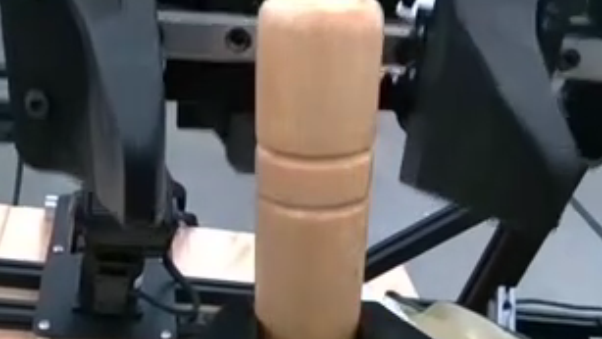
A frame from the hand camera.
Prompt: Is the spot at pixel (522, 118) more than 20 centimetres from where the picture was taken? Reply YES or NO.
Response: NO

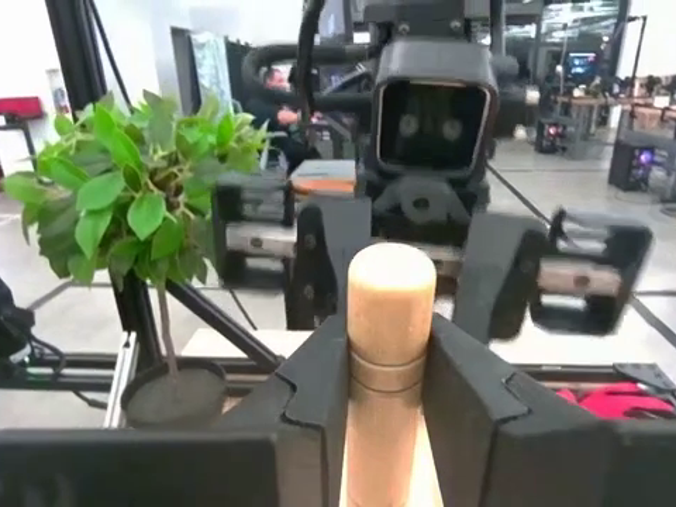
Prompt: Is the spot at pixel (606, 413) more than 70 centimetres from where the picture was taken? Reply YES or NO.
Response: NO

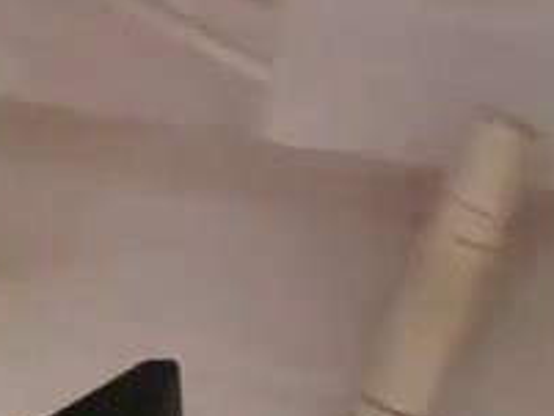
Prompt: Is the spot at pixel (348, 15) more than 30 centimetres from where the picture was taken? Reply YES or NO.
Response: NO

